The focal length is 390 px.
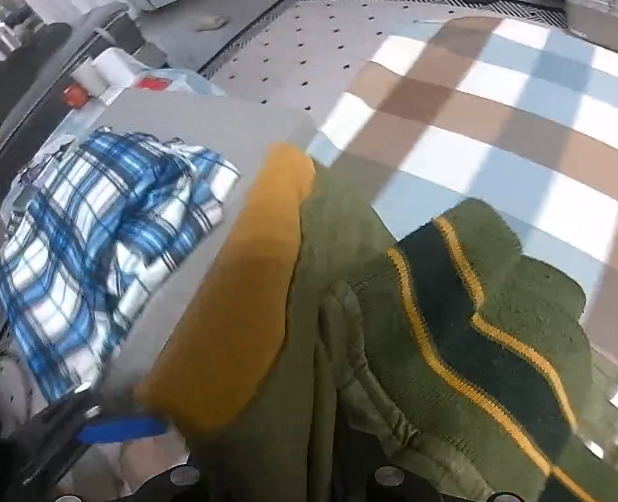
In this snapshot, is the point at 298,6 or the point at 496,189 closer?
the point at 496,189

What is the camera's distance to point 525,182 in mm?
283

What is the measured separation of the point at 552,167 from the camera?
28.0 cm

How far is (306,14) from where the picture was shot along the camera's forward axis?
1.418 metres

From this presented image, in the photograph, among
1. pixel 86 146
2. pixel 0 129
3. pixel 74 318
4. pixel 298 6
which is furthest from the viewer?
pixel 298 6

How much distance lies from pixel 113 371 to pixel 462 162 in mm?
332

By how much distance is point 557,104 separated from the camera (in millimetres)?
309

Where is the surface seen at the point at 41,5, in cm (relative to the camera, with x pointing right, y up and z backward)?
(-161.2, 161.0, -168.3)

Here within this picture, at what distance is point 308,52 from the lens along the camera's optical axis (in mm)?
1253

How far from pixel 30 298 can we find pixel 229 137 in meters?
0.241

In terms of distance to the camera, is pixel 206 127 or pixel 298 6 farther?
pixel 298 6

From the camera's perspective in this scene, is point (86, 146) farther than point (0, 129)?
No

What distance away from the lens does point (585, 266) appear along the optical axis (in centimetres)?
23.4

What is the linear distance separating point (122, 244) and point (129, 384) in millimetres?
108

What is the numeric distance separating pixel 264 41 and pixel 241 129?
49.51 inches

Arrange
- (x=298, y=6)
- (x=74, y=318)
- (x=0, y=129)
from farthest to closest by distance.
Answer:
(x=298, y=6) → (x=0, y=129) → (x=74, y=318)

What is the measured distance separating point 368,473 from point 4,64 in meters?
1.674

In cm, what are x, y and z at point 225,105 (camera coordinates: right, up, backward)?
(-8.5, 15.5, -39.1)

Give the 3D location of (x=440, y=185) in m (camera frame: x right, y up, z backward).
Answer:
(0.108, 0.055, -0.309)

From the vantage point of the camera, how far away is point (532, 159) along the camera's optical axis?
0.954ft

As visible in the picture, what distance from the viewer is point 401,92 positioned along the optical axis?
378 millimetres

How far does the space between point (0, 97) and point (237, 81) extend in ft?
2.809

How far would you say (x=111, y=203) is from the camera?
282 mm
